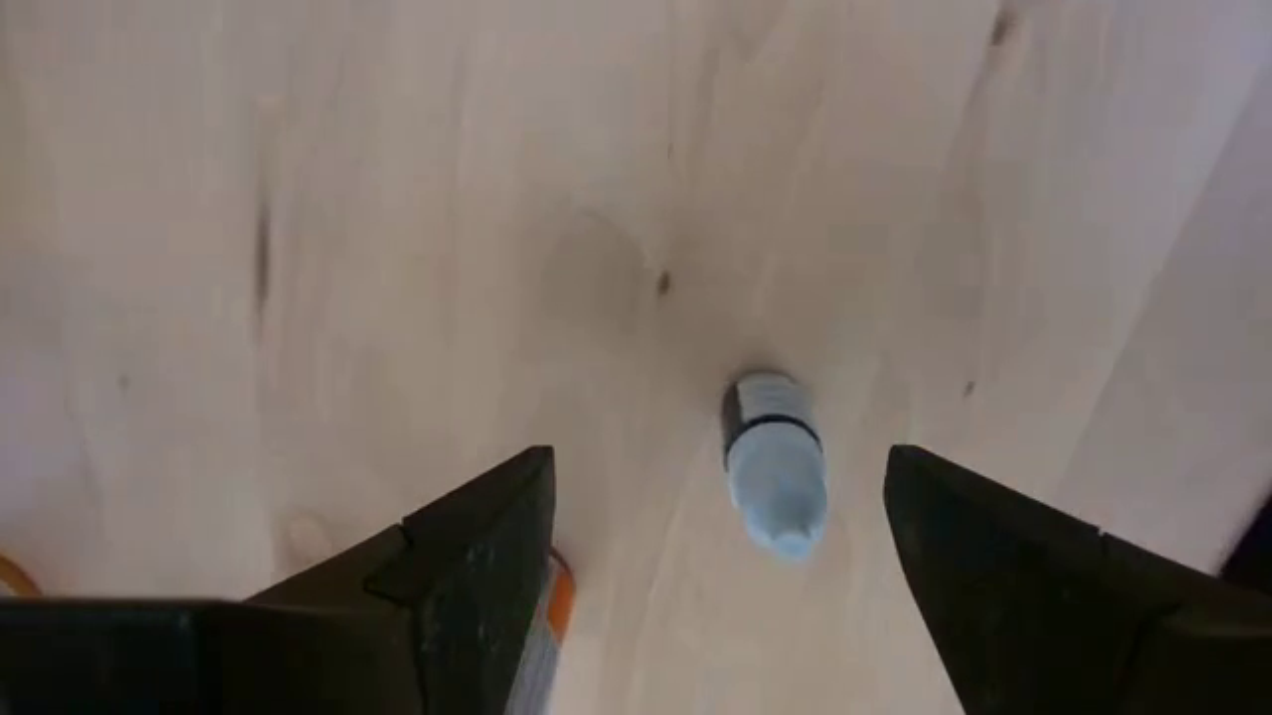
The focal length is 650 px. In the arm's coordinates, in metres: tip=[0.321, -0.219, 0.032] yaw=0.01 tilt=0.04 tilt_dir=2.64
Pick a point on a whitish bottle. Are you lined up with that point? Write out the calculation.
Whitish bottle: pixel (772, 457)
Going straight down, the gripper lands at: (692, 394)
Offset right in the image ≈ 0.013 m
Offset up in the image ≈ -0.001 m
Image right, in the arm's axes = (cos(yaw), sin(yaw)) = (cos(0.01), sin(0.01)) = (1.000, 0.010)
Image up, in the arm's axes = (-sin(yaw), cos(yaw)) = (-0.010, 1.000)
Move = offset right · image right + offset up · image up = 0.013 · (1.000, 0.010) + (-0.001) · (-0.010, 1.000) = (0.013, -0.001) m
Goal = tip + move = (0.321, -0.219) + (0.013, -0.001) = (0.334, -0.220) m
Distance to move = √(0.013² + (-0.001)²) = 0.013 m
Lined up (within 0.02 m)? 0.013 < 0.02, so yes
